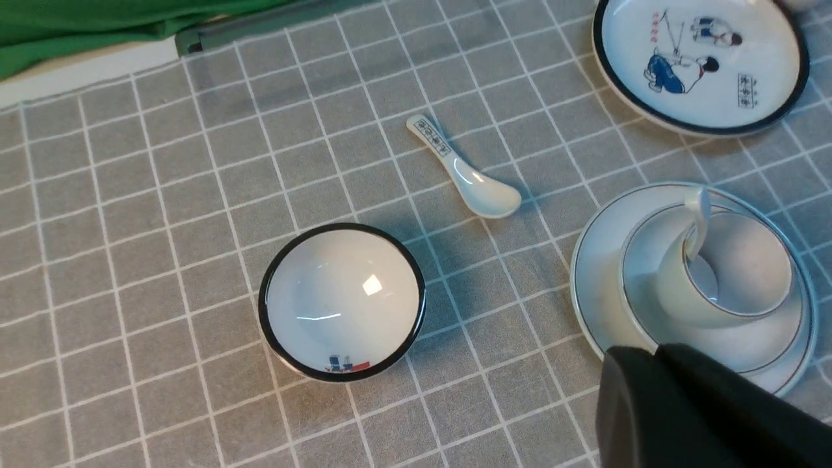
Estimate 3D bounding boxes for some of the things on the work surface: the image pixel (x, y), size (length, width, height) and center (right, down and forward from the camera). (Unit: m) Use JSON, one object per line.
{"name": "white bowl", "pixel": [342, 302], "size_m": [0.108, 0.107, 0.052], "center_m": [-0.050, 0.054, 0.420]}
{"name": "white ceramic spoon", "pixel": [487, 197], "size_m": [0.121, 0.032, 0.019], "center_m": [0.033, -0.054, 0.486]}

